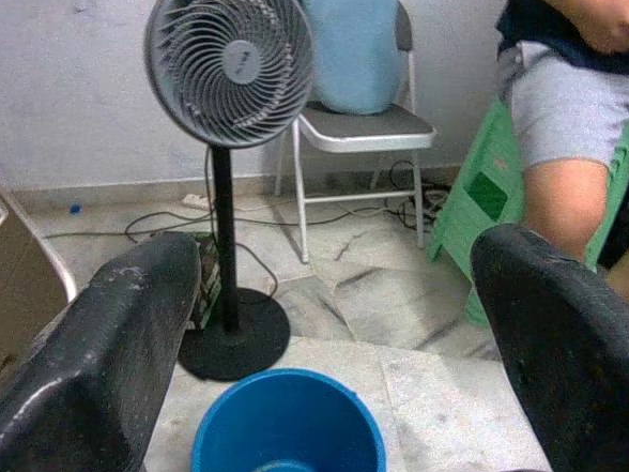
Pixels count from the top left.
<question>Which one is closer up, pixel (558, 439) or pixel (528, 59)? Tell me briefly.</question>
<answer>Pixel (558, 439) and pixel (528, 59) differ in depth, and the closer of them is pixel (558, 439).</answer>
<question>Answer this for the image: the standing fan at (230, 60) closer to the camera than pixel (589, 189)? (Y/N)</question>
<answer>Y</answer>
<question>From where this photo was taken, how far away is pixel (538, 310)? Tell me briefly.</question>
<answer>Along the camera's viewing axis, pixel (538, 310) is 0.076 m out.</answer>
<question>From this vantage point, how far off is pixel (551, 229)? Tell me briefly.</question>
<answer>From the viewpoint of this photo, pixel (551, 229) is 0.754 m away.</answer>
